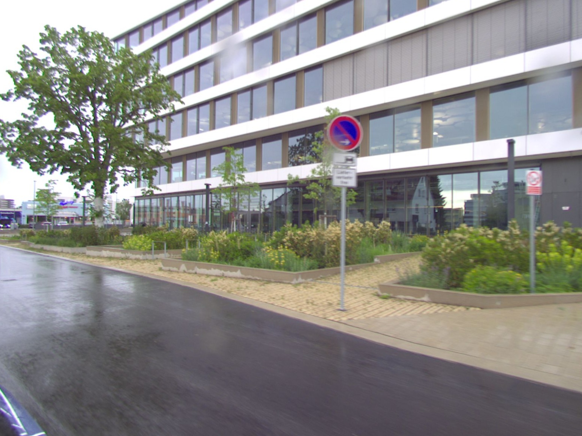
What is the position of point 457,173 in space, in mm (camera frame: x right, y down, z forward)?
(10595, -2722, 23434)

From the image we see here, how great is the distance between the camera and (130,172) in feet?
87.5

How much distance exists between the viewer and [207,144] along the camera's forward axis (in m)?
37.3

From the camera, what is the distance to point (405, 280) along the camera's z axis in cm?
896

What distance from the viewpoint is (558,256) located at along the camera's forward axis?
8.11 meters

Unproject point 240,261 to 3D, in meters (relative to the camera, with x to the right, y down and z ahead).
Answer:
(-1.44, 1.22, 10.89)

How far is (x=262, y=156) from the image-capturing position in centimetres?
3477

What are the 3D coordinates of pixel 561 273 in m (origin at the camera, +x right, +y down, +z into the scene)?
(5.98, 1.19, 8.07)

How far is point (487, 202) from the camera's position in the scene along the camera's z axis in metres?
33.8

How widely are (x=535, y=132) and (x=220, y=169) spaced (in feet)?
60.8

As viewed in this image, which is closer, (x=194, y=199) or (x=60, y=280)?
(x=60, y=280)

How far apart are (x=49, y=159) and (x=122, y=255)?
997 centimetres

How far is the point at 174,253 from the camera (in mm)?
17567

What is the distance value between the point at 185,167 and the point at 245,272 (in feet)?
118

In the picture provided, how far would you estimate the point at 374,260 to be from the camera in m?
12.8

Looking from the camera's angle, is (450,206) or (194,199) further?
(194,199)

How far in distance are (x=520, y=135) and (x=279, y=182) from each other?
18.4 meters

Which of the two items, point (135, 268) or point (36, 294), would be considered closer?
point (36, 294)

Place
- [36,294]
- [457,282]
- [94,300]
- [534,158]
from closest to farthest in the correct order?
1. [457,282]
2. [36,294]
3. [534,158]
4. [94,300]

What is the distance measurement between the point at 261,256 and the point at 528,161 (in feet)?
58.5

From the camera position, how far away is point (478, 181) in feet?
73.7

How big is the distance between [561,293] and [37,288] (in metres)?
11.5

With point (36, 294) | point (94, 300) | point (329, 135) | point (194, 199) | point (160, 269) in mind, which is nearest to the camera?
point (329, 135)
